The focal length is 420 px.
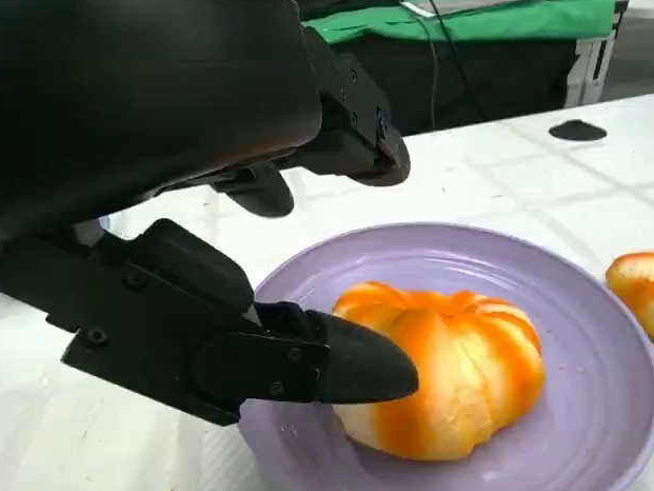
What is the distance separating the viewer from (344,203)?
0.40 metres

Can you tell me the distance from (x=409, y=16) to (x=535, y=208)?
0.50 metres

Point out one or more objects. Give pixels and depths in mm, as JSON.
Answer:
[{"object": "bread", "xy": [450, 377], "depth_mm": 155}]

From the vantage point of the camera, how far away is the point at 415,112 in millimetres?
722

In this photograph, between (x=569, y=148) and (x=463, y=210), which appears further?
(x=569, y=148)

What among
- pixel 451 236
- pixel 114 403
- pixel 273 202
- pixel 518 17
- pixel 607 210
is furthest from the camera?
pixel 518 17

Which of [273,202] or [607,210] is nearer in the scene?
[273,202]

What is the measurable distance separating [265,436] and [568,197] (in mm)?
313

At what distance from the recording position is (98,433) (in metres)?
0.22

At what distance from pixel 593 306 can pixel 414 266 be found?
10.6cm

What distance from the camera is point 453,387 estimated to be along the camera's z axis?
0.505 ft

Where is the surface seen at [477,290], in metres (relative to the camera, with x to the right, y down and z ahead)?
(0.091, 0.027, 0.250)

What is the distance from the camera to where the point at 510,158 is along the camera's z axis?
0.43 metres

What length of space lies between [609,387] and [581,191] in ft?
0.75

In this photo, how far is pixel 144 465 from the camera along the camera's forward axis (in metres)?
0.20

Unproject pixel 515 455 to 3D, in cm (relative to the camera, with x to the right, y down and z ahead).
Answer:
(7.7, 8.7, 16.8)

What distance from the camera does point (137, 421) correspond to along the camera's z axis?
22.2 centimetres

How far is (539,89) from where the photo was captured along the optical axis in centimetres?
71.2
